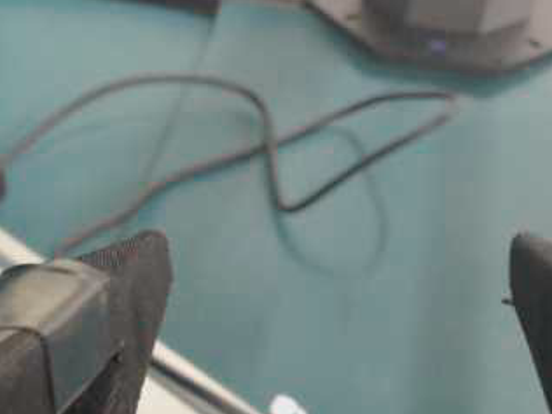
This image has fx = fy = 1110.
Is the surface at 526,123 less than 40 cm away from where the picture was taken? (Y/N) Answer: N
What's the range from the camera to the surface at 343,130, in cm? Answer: 68.1 cm
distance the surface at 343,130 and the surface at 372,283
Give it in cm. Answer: 13.2 cm
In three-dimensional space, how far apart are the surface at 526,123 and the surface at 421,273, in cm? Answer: 16.4 cm
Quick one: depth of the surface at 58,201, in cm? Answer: 62.1 cm
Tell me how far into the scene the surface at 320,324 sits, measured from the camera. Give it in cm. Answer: 56.0 cm
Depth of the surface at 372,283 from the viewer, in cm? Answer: 58.3 cm
